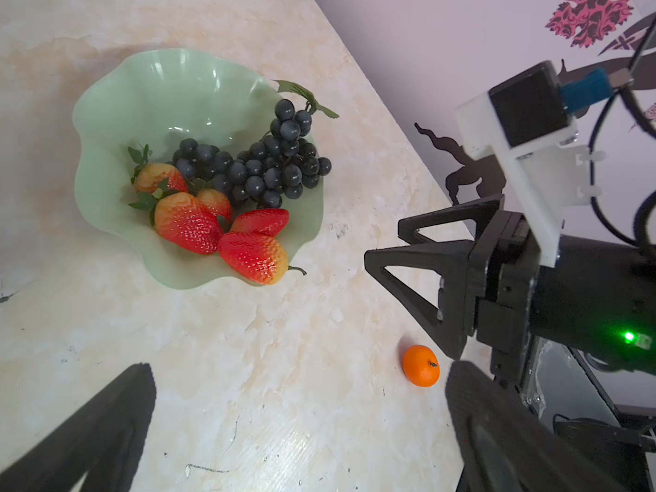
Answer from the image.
Right now, the pale green fruit bowl located at (x=161, y=83) is 0.290m from the gripper tips.
